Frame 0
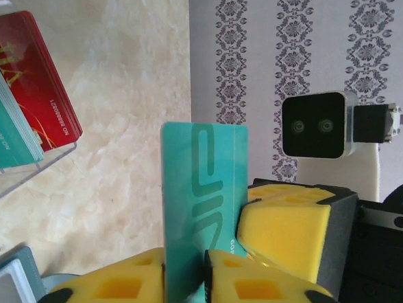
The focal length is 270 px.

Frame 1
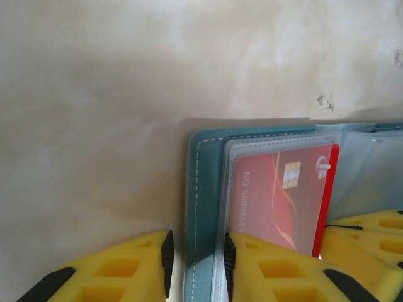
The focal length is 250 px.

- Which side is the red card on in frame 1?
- Right.
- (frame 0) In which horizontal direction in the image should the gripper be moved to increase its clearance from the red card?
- Right.
